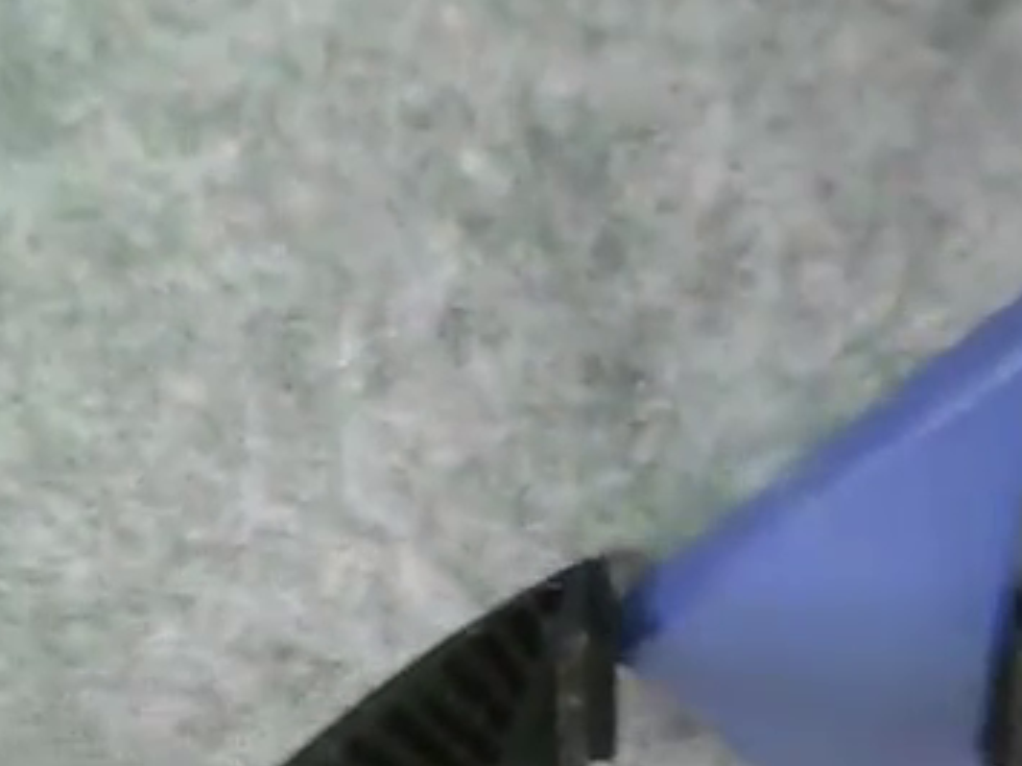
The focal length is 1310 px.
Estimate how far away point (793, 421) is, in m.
0.120
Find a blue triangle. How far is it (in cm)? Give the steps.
Pixel: (827, 626)
Opposite edges: (692, 546), (1010, 600)
Apparent size = sqrt((1010 - 692)^2 + (600 - 546)^2) = 323 px
Physical size: about 3.0 cm
Distance = focal length * physical size / apparent size = 1310 * 3.0 / 323 = 12.2 cm
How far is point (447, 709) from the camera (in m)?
0.105
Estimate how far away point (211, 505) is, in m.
0.131
